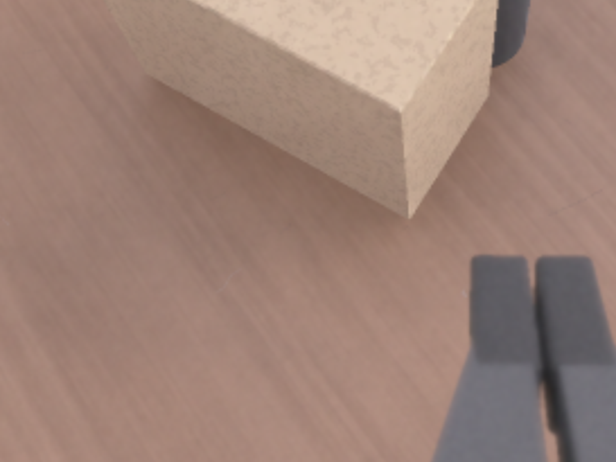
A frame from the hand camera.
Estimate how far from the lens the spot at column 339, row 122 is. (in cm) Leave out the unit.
33.2
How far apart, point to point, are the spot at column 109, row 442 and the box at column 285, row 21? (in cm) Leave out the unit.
16.5
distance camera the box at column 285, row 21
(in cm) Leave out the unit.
30.7
